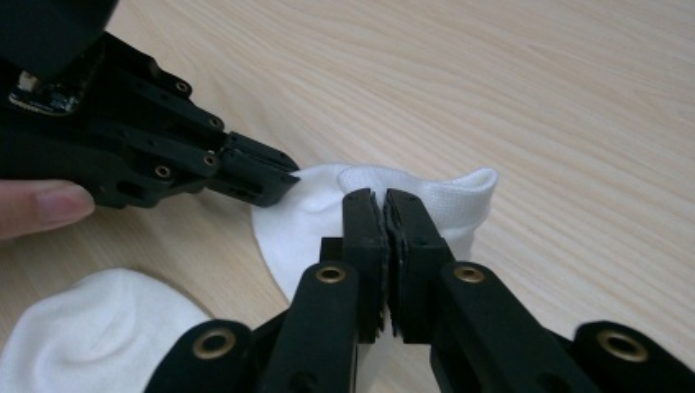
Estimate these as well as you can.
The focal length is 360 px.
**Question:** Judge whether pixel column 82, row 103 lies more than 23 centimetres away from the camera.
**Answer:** no

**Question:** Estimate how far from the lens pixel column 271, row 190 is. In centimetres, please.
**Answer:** Maybe 17.5 centimetres.

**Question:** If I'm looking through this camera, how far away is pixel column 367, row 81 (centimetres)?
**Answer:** Its depth is about 24.3 centimetres.

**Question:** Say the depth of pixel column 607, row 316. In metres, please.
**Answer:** Pixel column 607, row 316 sits about 0.159 metres away.

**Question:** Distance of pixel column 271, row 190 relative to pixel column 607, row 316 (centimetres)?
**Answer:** Best guess: 16.5 centimetres.

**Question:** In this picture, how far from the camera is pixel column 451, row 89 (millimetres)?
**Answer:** Pixel column 451, row 89 sits about 236 millimetres away.

